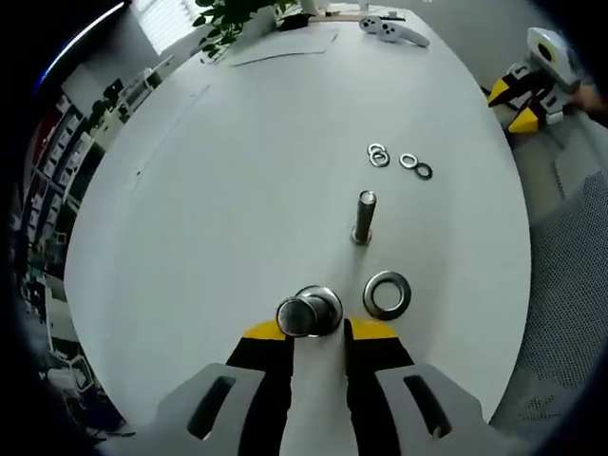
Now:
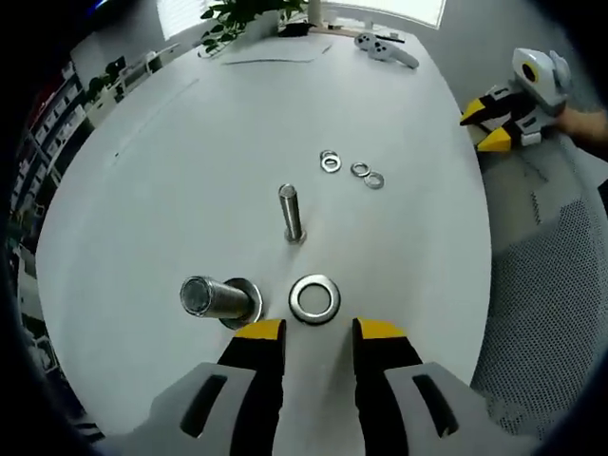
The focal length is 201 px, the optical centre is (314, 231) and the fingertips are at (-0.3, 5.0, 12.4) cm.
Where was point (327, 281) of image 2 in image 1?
[397, 277]
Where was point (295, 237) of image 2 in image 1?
[364, 238]
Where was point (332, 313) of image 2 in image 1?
[403, 306]
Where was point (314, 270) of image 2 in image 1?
[384, 267]
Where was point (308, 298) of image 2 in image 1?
[380, 295]
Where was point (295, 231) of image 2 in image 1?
[365, 232]
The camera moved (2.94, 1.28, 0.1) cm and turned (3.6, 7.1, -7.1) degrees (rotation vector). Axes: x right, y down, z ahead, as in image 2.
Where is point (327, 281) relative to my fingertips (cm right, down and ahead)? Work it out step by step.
Same point in image 1: (397, 277)
Lens distortion: too large to triangulate
Depth by eye ≈ 14.0 cm
Right of the camera = (x − centre x) × depth / focal length = (327 − 314) × 14.0 / 201 = 0.9 cm
Down from the camera = (y − centre y) × depth / focal length = (281 − 231) × 14.0 / 201 = 3.5 cm
From the fingertips = (right, down, depth) − fingertips = (0.9, 3.5, 14.0) − (-0.3, 5.0, 12.4) = (1.2, -1.5, 1.6) cm
Is that point where the fingertips would close? no
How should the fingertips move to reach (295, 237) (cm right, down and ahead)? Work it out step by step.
Same point in image 1: (364, 238)
Lens distortion: small
With the camera's turn undone = (364, 238) rotated by (-3.6, -7.1, 7.1) degrees = (336, 255)
Shift in x = 336 − 295 = 41 px
Pixels from centre = 336 − 314 = 22 px
Depth = (focal length × move right − pixels from centre × move ahead) / shift = (201 × 2.94 − 22 × 0.1) / 41 = (590.94 − 2.2) / 41 = 588.74 / 41 = 14.4 cm
Right of the camera = (x − centre x) × depth / focal length = (295 − 314) × 14.4 / 201 = -1.4 cm
Down from the camera = (y − centre y) × depth / focal length = (237 − 231) × 14.4 / 201 = 0.4 cm
From the fingertips = (right, down, depth) − fingertips = (-1.4, 0.4, 14.4) − (-0.3, 5.0, 12.4) = (-1.1, -4.6, 2.0) cm
Is that point where the fingertips would close? no
